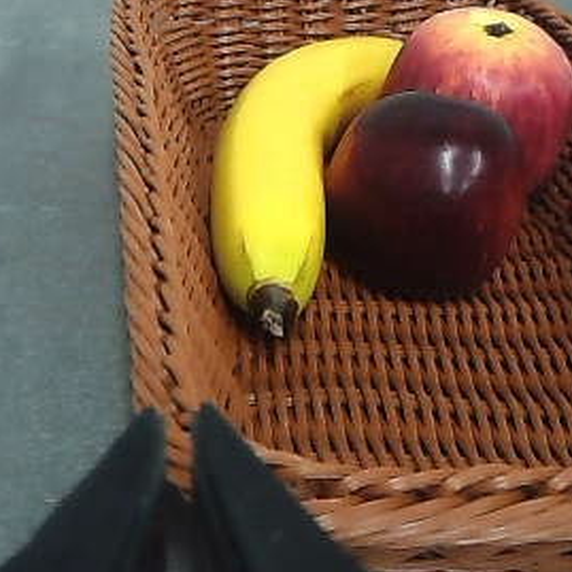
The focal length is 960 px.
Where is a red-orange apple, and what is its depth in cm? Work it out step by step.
Position in the image: (488, 64)
Edges: (419, 27), (566, 139)
Size in pixels = sqrt((566 - 419)**2 + (139 - 27)**2) = 185 px
Physical size ~ 6.7 cm
Distance from the camera = focal length * physical size / size in pixels = 960 * 6.7 / 185 = 34.8 cm
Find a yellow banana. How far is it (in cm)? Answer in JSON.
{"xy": [275, 171], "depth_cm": 32.1}
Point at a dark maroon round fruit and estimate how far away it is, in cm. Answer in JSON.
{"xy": [428, 183], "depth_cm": 30.2}
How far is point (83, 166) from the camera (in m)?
0.408
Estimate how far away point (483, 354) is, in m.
0.309
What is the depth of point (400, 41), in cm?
43.6
